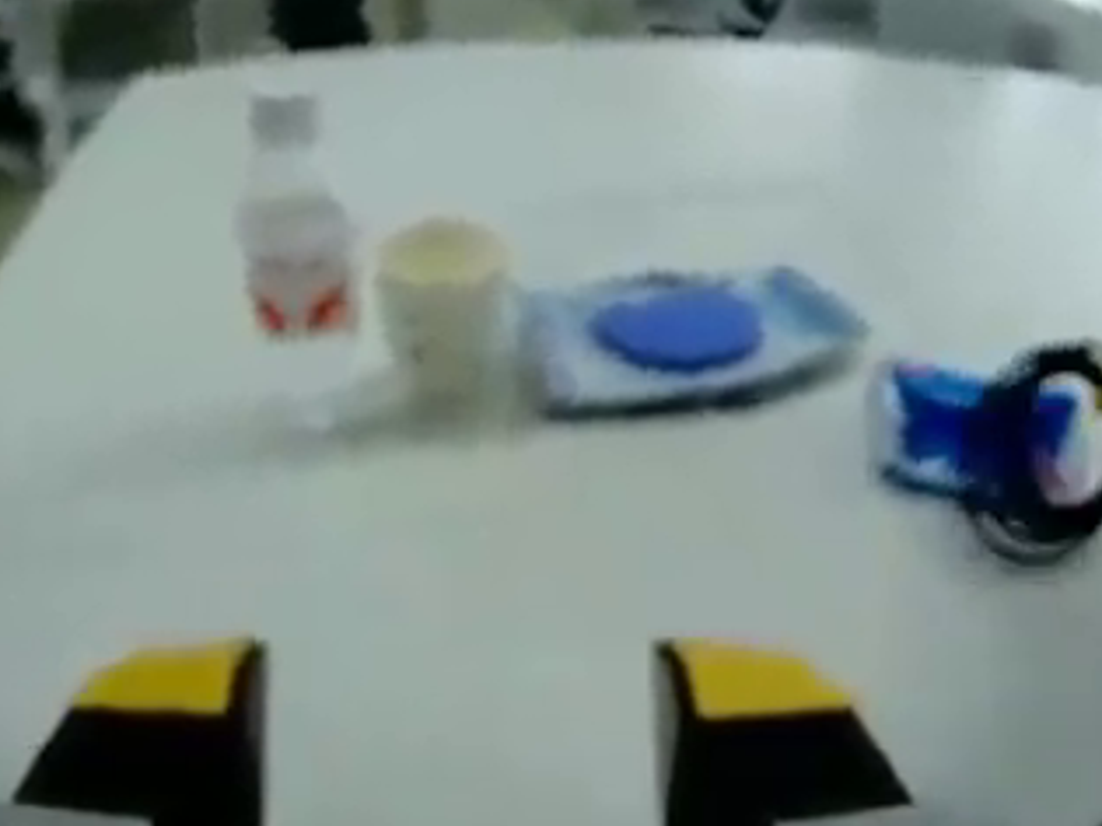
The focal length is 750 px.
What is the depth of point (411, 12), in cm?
318.8
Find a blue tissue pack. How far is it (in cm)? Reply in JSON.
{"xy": [956, 432], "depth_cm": 33.6}
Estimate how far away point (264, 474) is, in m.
0.36
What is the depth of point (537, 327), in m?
0.43
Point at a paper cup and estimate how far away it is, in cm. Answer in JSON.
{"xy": [446, 313], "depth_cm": 35.8}
